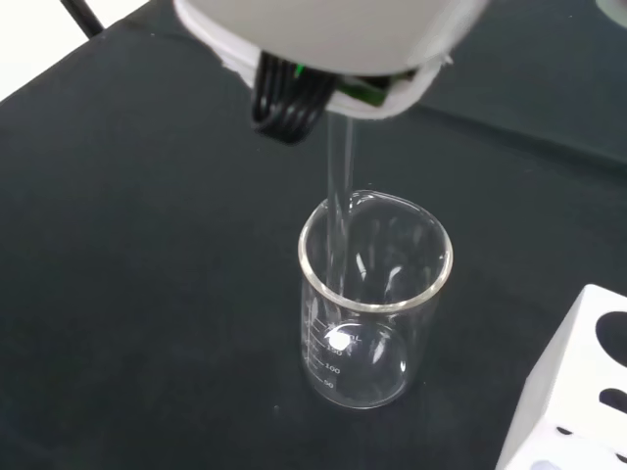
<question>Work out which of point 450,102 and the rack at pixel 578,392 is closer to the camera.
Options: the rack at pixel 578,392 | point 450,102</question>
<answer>the rack at pixel 578,392</answer>
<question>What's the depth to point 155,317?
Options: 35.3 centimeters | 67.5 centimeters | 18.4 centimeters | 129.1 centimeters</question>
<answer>35.3 centimeters</answer>
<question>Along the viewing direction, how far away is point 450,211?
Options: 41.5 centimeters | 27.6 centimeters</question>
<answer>41.5 centimeters</answer>
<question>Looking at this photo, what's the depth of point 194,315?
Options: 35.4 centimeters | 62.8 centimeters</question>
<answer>35.4 centimeters</answer>
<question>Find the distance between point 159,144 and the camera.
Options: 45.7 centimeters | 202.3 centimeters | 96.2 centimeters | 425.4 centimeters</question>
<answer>45.7 centimeters</answer>
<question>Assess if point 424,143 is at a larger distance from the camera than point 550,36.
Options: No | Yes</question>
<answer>No</answer>
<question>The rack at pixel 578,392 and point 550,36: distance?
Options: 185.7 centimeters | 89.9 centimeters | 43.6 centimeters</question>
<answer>43.6 centimeters</answer>
